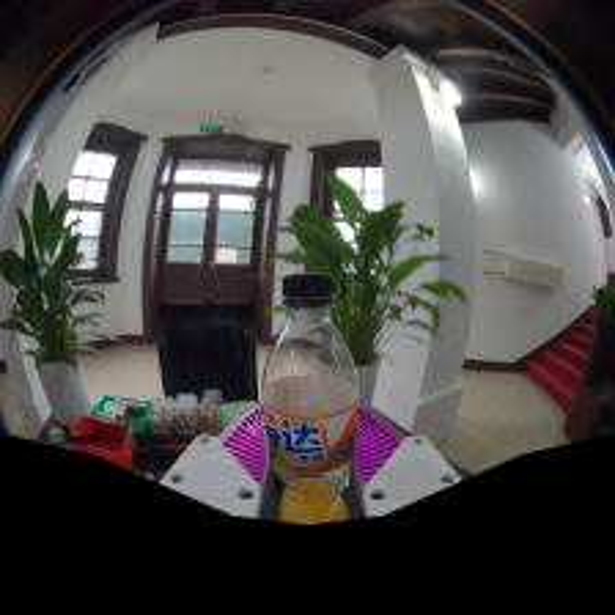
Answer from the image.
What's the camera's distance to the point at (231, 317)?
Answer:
That's 38 inches.
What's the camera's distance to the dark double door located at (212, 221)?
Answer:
That's 125 inches.
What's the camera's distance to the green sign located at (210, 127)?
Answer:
That's 98 inches.
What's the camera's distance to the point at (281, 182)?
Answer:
That's 120 inches.
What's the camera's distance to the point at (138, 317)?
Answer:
That's 107 inches.
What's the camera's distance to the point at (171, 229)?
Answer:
That's 118 inches.
